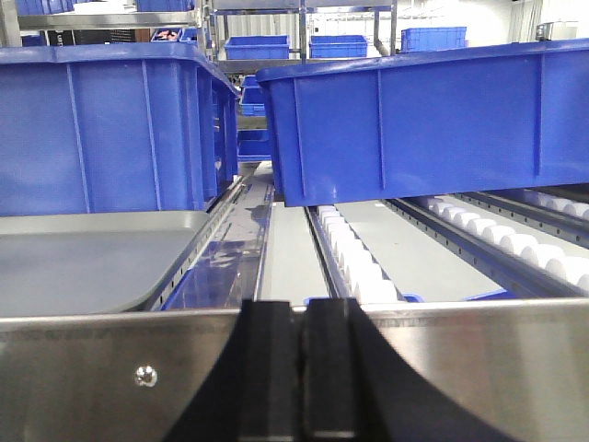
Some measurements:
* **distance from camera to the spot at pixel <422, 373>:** 18.5 cm
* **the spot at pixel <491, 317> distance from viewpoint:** 18.4 cm
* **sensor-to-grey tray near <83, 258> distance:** 36.7 cm
